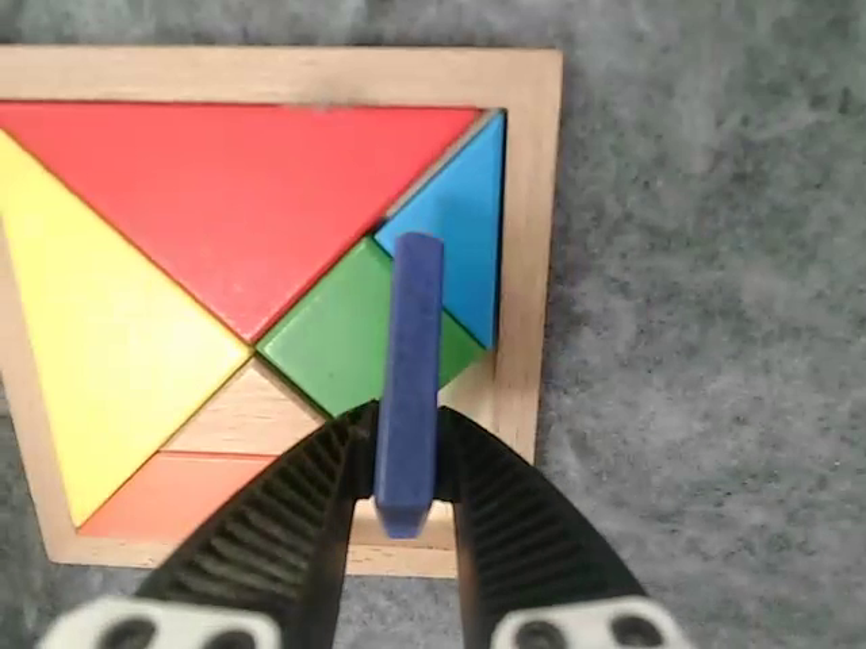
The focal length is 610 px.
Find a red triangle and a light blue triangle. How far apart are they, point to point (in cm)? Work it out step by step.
Red triangle: at (259, 177), depth ~ 12.2 cm
Light blue triangle: at (467, 230), depth ~ 12.5 cm
Offset in the image plane ~ 4.3 cm
Depth offset = 12.5 - 12.2 = 0.3 cm
Straight-line distance = sqrt(offset in the image plane**2 + depth offset**2) = sqrt(4.3**2 + 0.3**2) = 4.3 cm
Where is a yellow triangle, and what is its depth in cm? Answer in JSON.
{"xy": [110, 352], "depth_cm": 13.7}
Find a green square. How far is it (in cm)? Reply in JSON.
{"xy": [340, 340], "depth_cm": 13.3}
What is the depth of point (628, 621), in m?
0.07
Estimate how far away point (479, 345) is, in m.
0.13
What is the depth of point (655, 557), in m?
0.16
